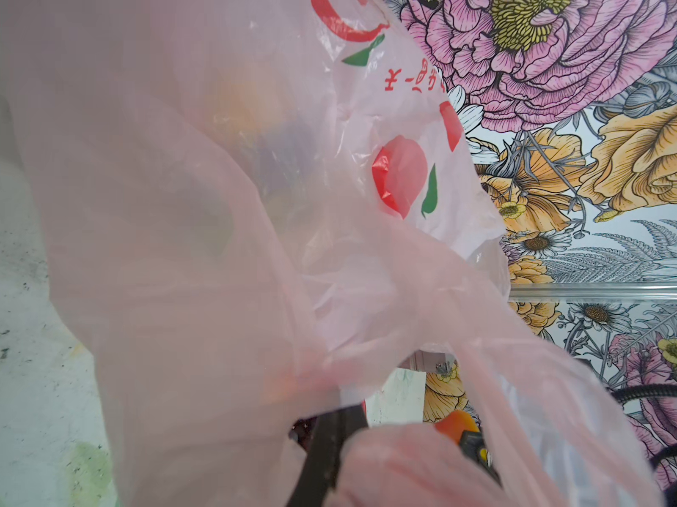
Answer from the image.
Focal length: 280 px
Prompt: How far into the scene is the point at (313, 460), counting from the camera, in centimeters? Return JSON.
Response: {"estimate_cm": 6.2}

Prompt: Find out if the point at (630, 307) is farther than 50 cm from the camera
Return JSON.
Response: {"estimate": true}

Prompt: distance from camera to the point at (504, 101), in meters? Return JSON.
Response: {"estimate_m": 0.451}

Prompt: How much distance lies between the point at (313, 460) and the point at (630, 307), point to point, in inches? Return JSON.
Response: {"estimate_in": 41.4}

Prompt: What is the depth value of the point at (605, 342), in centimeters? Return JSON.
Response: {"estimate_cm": 76.0}

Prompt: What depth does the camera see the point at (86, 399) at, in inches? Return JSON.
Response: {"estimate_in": 7.9}

